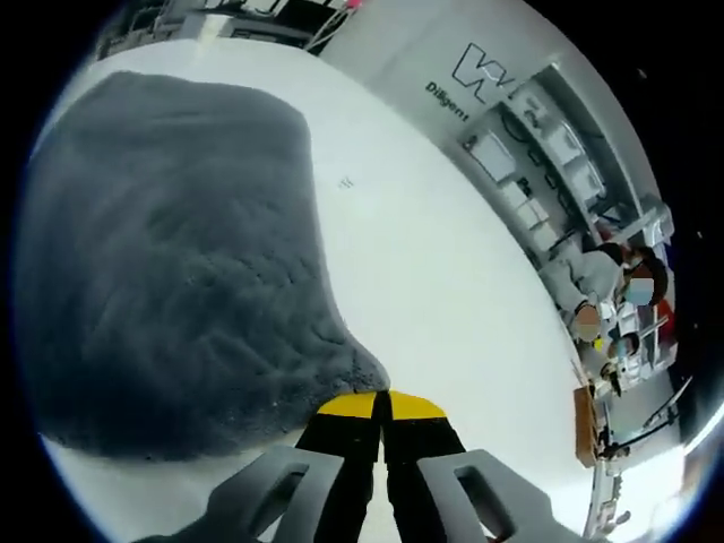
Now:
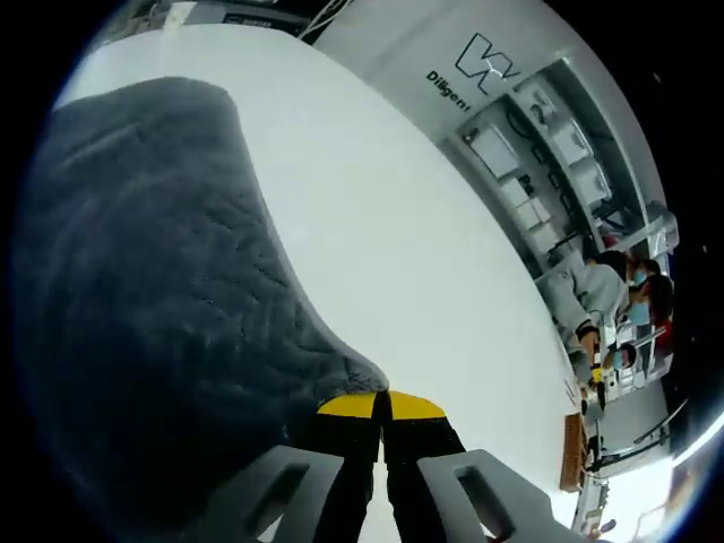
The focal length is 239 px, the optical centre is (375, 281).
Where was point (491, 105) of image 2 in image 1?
[488, 113]
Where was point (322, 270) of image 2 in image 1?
[396, 229]
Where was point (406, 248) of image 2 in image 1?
[438, 224]
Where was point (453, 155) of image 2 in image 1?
[456, 160]
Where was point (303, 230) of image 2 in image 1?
[381, 204]
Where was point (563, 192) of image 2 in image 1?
[560, 192]
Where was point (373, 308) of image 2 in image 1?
[427, 255]
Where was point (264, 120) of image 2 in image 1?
[332, 130]
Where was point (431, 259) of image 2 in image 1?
[454, 234]
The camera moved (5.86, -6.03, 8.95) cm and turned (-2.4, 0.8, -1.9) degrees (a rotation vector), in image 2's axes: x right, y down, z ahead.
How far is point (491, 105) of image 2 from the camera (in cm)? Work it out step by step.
Same point in image 1: (488, 113)
Lens distortion: too large to triangulate
Estimated depth ~ 149.1 cm
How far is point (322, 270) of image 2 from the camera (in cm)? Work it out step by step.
Same point in image 1: (396, 229)
Lens distortion: small
With the camera's turn undone = (396, 229) rotated by (2.4, -0.8, 1.9) degrees = (395, 219)
Parallax in x = 395 - 322 = 73 px
Pixels from centre = 395 - 375 = 20 px
Depth = (focal length * move right - pixels from centre * move ahead) / parallax = (239 * 5.86 - 20 * 8.95) / 73 = (1400.54 - 179) / 73 = 1221.54 / 73 = 16.7 cm
